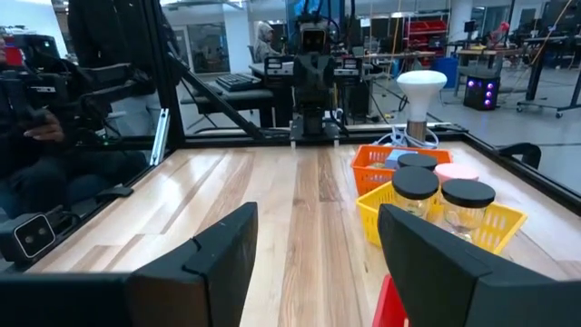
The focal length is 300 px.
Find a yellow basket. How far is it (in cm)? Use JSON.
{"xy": [505, 219], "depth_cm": 32.8}
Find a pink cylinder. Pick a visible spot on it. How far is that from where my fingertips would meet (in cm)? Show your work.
Where the fingertips would meet: pixel (320, 216), depth ≈ 10.9 cm
Pink cylinder: pixel (448, 171), depth ≈ 32.8 cm
Ahead = object depth − fingertip depth = 32.8 − 10.9 = 21.9 cm
Right of the fingertips ≈ 16.5 cm
Down from the fingertips ≈ -1.3 cm
Total distance = √(ahead² + right² + down²) = √(21.9² + 16.5² + (-1.3)²) = 27.5 cm
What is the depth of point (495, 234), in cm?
33.7
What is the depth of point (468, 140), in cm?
70.1
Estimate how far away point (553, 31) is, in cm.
353.4
